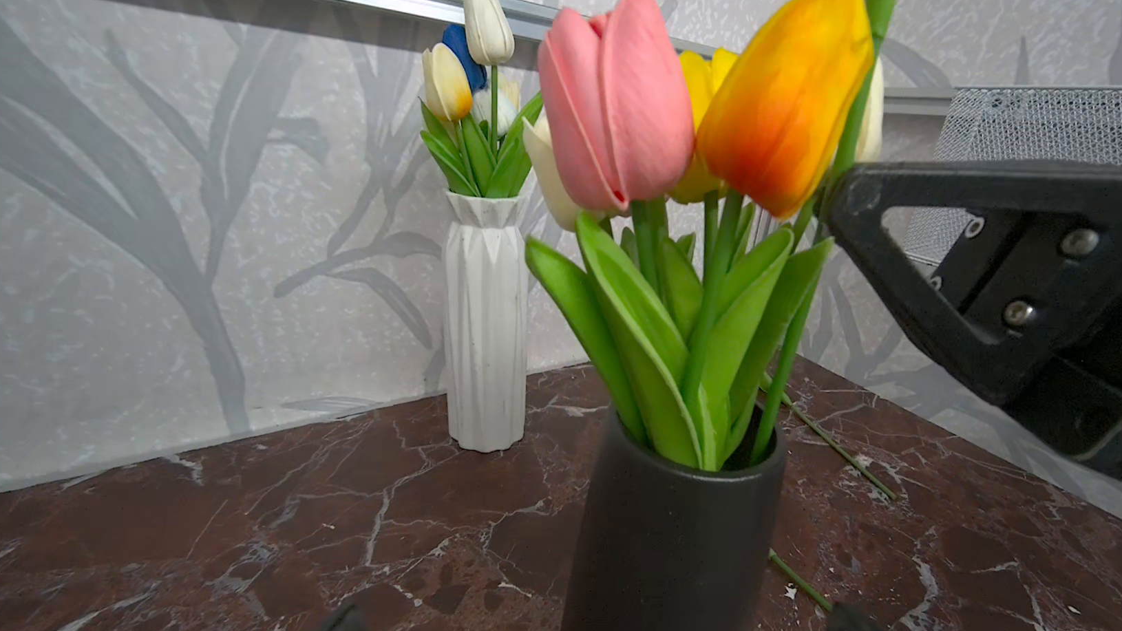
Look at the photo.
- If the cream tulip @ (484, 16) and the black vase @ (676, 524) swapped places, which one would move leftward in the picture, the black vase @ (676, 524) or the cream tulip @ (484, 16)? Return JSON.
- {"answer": "the black vase"}
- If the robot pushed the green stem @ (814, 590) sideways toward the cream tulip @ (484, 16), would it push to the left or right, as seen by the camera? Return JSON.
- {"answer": "left"}
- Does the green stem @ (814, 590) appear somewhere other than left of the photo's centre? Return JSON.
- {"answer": "yes"}
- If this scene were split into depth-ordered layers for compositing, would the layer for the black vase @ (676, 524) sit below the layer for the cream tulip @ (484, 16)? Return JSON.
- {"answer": "no"}
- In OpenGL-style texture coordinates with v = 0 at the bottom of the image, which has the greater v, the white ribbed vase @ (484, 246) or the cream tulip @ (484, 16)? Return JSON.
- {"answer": "the cream tulip"}
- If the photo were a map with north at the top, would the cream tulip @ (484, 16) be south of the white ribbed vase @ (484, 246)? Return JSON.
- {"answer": "no"}
